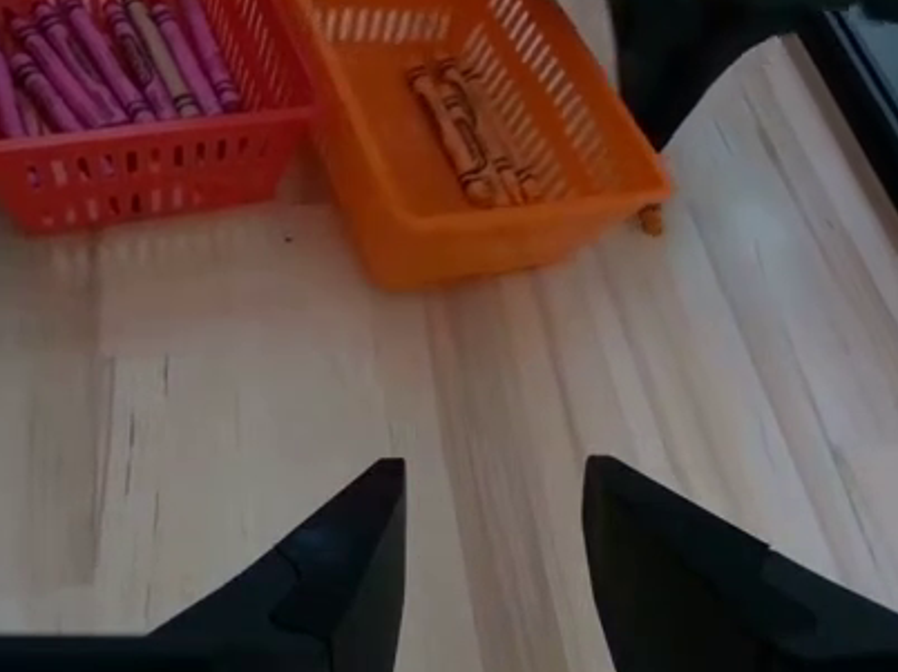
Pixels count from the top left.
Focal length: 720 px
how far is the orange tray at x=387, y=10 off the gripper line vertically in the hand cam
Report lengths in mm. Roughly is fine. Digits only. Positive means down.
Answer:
-91
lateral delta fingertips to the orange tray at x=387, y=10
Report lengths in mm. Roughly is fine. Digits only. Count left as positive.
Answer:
30
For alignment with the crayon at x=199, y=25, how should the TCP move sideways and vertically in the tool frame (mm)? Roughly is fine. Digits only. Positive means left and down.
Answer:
(105, -82)
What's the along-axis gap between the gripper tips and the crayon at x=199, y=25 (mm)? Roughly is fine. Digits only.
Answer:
226
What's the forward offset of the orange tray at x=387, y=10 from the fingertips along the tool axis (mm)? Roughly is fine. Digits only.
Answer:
261
